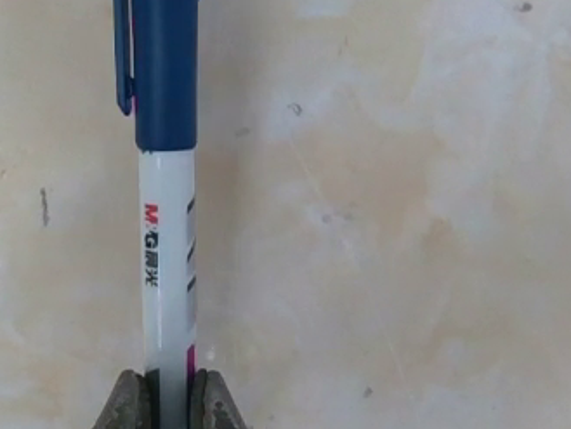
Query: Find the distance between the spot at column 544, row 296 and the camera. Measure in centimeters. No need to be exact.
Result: 18 cm.
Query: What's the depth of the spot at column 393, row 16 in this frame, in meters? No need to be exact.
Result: 0.16 m.
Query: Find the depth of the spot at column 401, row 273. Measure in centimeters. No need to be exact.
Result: 17 cm.
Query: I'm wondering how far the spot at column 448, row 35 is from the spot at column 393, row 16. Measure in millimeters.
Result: 13 mm.
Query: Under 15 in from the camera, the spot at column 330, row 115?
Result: Yes.
